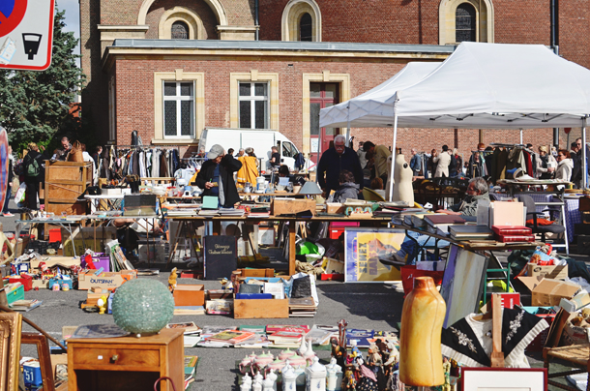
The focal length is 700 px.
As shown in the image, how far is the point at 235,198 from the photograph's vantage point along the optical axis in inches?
437

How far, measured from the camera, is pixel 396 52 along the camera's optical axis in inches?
1080

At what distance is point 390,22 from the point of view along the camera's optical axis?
31.4 metres

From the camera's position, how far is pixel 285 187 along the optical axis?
1585 centimetres

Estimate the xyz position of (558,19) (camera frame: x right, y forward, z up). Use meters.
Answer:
(11.93, 31.67, 7.95)

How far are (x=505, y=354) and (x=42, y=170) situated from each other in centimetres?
1482

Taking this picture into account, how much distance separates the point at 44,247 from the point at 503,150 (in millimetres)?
11523

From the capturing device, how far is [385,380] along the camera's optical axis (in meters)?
5.16

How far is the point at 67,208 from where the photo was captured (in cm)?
1280

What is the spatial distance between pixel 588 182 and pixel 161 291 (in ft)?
54.7

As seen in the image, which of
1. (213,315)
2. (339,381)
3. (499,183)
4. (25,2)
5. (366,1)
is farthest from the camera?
(366,1)

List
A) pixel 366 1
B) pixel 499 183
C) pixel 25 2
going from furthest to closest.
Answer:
pixel 366 1 → pixel 499 183 → pixel 25 2

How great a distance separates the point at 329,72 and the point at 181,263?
17.2m

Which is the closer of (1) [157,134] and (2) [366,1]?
(1) [157,134]

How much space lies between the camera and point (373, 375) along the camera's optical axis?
5191 mm

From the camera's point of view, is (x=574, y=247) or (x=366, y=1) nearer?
(x=574, y=247)

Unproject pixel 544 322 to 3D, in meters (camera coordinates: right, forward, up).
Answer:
(1.65, 4.63, -0.84)

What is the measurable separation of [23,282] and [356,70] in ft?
65.7

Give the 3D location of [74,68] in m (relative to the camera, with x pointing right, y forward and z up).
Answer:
(-10.62, 33.75, 6.14)

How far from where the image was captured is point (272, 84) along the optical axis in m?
27.1

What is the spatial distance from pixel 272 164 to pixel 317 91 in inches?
236

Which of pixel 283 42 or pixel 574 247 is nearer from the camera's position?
pixel 574 247

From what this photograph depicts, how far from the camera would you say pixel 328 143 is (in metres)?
27.7
